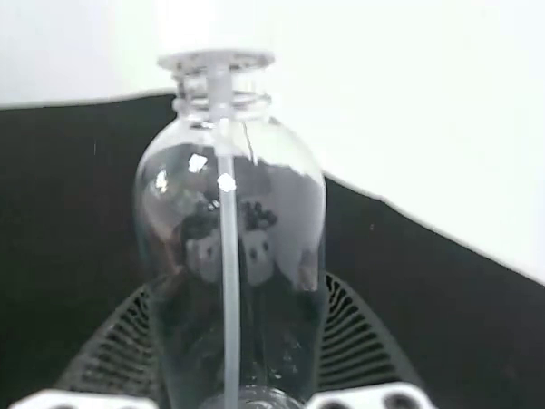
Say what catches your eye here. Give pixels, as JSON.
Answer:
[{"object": "held bottle", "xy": [232, 200]}]

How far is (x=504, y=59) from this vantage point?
305 mm

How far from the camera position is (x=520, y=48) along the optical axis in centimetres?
29.9

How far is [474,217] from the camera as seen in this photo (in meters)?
0.344

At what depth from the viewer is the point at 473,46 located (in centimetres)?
31.3

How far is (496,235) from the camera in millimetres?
336
